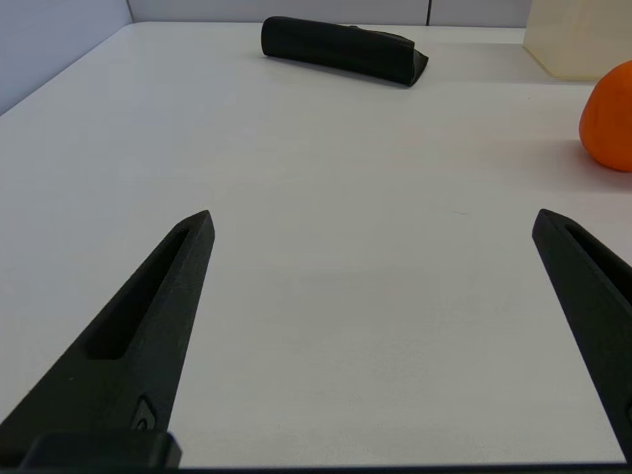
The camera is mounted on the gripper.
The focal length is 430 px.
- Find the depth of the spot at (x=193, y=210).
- 28.0 centimeters
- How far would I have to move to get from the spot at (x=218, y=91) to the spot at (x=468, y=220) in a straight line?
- 27.8 centimeters
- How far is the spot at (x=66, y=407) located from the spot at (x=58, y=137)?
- 35.6 centimeters
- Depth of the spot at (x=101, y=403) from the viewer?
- 6.6 centimeters
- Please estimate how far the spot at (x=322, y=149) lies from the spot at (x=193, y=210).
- 11.1 centimeters
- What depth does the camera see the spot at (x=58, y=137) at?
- 36.0 centimeters
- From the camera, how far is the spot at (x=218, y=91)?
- 41.8 centimeters
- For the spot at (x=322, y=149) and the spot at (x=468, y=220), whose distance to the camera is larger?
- the spot at (x=322, y=149)
